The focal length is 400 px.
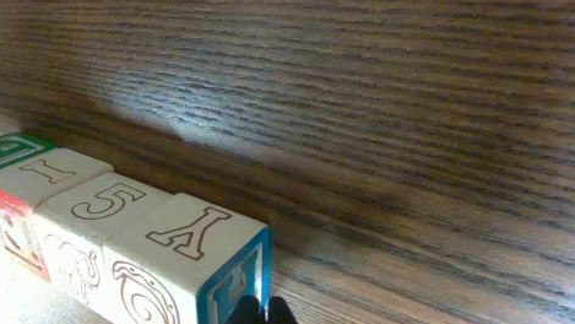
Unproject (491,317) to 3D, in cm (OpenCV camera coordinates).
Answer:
(4.2, 3.2, 8.5)

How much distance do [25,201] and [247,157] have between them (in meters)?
0.067

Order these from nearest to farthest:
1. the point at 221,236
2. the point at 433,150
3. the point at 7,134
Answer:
1. the point at 433,150
2. the point at 221,236
3. the point at 7,134

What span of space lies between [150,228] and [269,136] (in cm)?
3.9

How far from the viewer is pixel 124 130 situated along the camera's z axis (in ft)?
0.402

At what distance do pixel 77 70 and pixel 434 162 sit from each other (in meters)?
0.110

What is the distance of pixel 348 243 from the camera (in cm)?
9.6

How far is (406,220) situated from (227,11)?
2.38 inches

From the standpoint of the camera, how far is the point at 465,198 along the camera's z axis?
79 millimetres

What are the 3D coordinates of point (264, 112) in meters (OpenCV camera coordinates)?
(-0.006, -0.012, 0.094)

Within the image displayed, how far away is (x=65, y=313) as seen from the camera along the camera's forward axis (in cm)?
20.3

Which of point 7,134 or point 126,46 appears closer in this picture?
point 126,46

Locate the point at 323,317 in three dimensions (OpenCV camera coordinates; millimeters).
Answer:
(10, 42, 109)

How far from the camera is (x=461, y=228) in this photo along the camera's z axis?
0.081 metres

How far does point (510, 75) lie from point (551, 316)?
0.047 m

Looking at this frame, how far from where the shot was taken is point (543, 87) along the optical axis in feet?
0.218

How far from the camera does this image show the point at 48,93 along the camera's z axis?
13.6 cm

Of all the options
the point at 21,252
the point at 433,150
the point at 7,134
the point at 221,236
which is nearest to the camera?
the point at 433,150

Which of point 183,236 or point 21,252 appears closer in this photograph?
point 183,236

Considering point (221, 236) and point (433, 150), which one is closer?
point (433, 150)

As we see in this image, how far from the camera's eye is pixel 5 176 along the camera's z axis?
121 mm

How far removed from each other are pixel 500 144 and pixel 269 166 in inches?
1.97

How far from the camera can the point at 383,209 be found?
88mm
